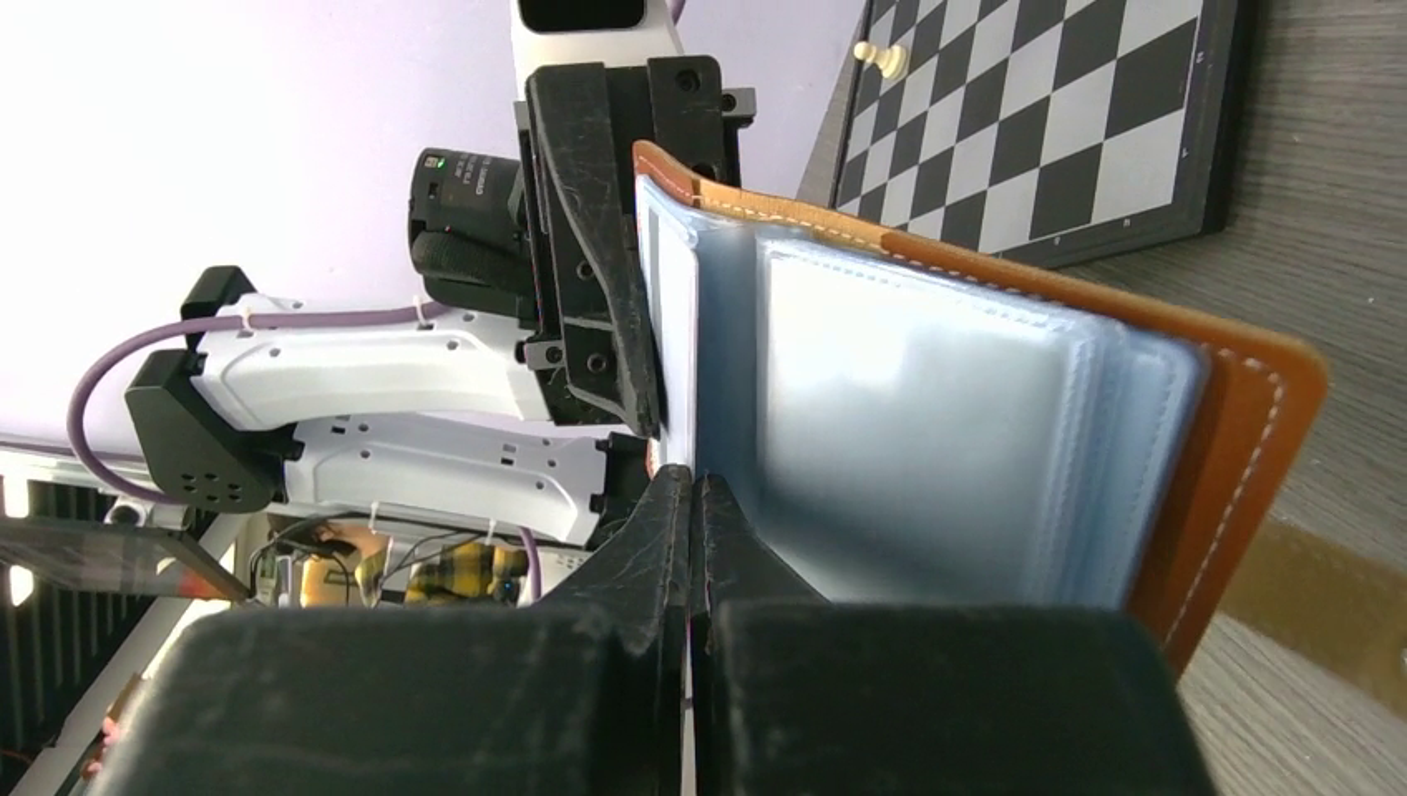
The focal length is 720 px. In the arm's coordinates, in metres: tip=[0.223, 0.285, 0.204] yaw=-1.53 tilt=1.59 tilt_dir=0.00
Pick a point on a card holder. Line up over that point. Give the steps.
Card holder: at (929, 431)
Spot straight below the gripper: (1322, 626)
Error right in the picture ~ 0.051 m, ignoring height (the point only appears left of the landing spot because of the viewpoint)
Error up in the picture ~ -0.021 m, ignoring height (the point only appears above the landing spot because of the viewpoint)
Picture right, in the arm's axes = (cos(yaw), sin(yaw)) = (cos(-1.53), sin(-1.53)) = (0.041, -0.999)
Picture up, in the arm's axes = (-sin(yaw), cos(yaw)) = (0.999, 0.041)
Move = error right * picture right + error up * picture up = 0.051 * (0.041, -0.999) + (-0.021) * (0.999, 0.041) = (-0.019, -0.052) m
New position = tip + move = (0.223, 0.285) + (-0.019, -0.052) = (0.204, 0.233) m
Length of the move = sqrt((-0.019)**2 + (-0.052)**2) = 0.055 m
Lined up to begin with (within 0.02 m)? 0.055 >= 0.02, so no
